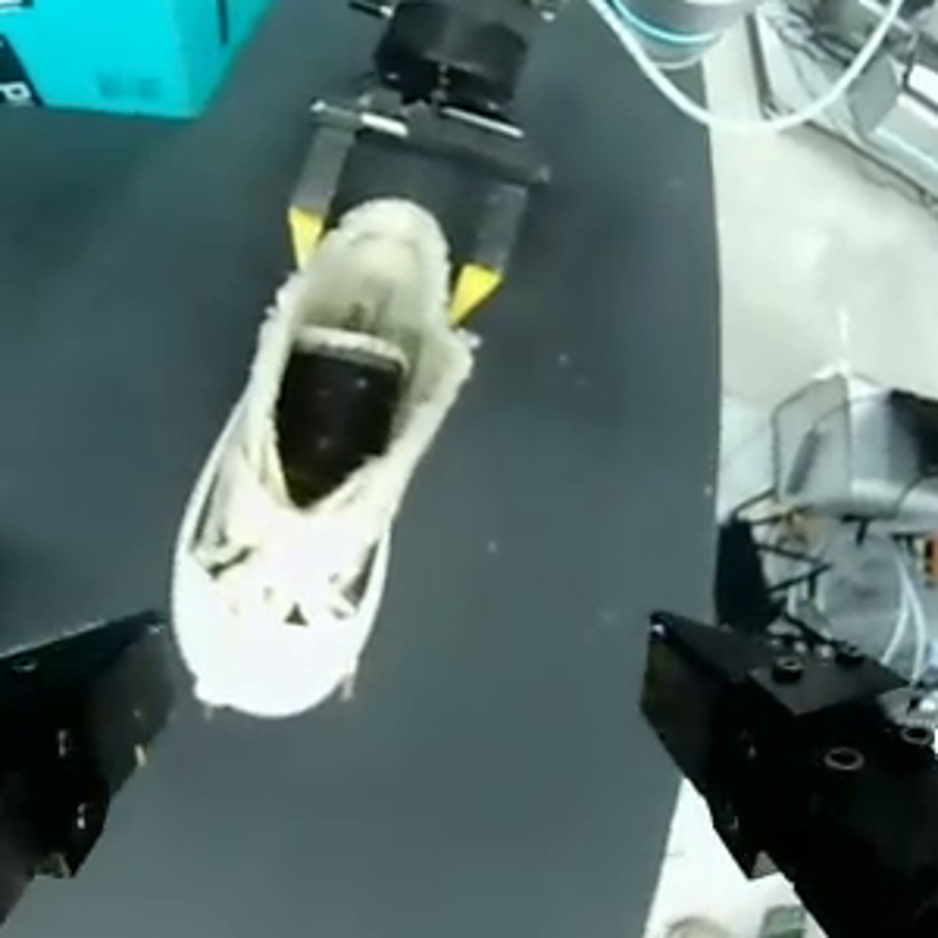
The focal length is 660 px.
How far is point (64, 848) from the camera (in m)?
0.062
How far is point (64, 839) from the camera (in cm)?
6.2
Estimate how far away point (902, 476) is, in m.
0.905
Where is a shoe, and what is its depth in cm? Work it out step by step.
Pixel: (361, 364)
Opposite edges: (228, 424), (404, 490)
Span in the image = √((404 − 228)² + (490 − 424)²) = 188 px
Real span ≈ 7.6 cm
Distance from the camera = focal length × real span ÷ span in the image = 660 × 7.6 ÷ 188 = 26.7 cm
